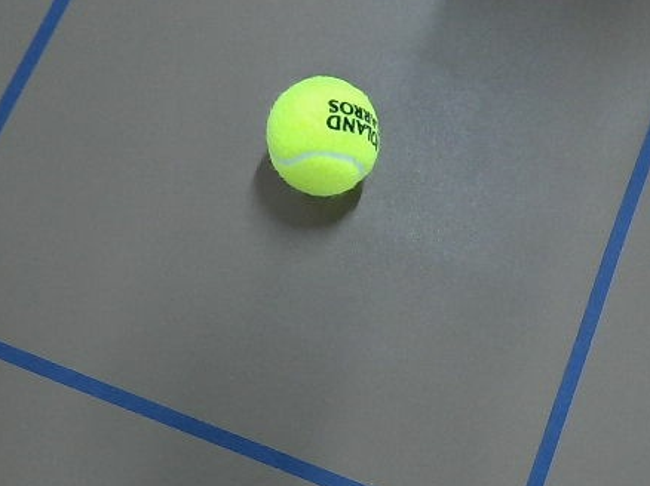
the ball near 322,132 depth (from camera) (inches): 15.0
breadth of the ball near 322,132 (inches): 2.5
